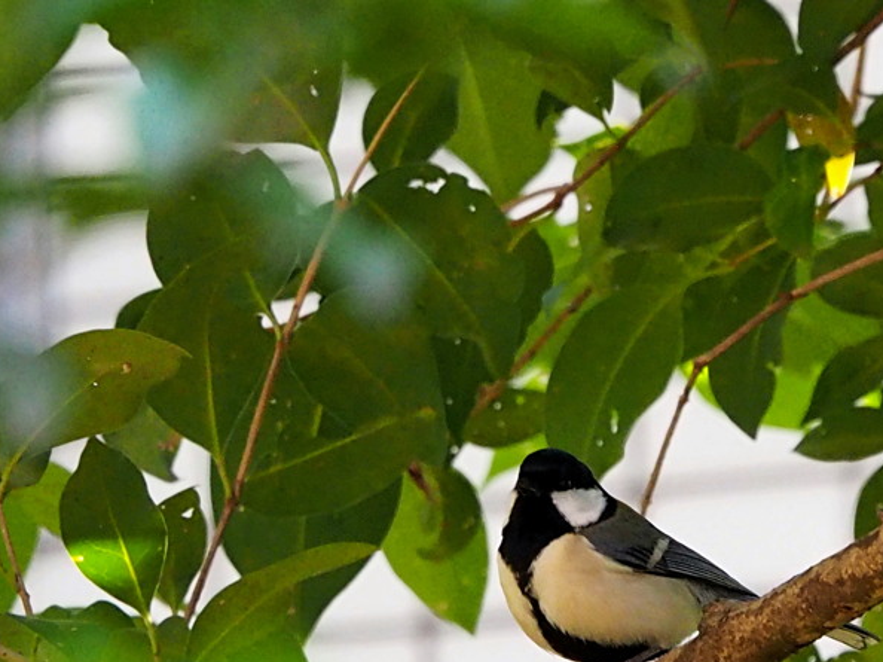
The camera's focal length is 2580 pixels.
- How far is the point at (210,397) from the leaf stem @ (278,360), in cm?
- 2.0 cm
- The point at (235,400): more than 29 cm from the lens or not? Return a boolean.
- true
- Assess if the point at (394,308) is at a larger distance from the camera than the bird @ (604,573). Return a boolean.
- false
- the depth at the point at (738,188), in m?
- 0.683 m
